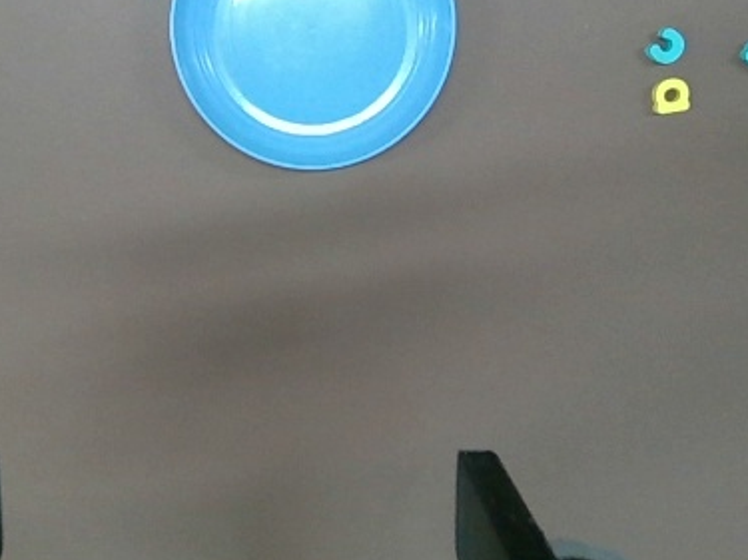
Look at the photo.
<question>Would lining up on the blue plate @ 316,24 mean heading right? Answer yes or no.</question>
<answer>Yes.</answer>
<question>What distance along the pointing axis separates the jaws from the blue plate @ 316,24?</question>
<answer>40.3 cm.</answer>
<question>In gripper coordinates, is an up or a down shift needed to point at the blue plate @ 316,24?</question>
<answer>Up.</answer>
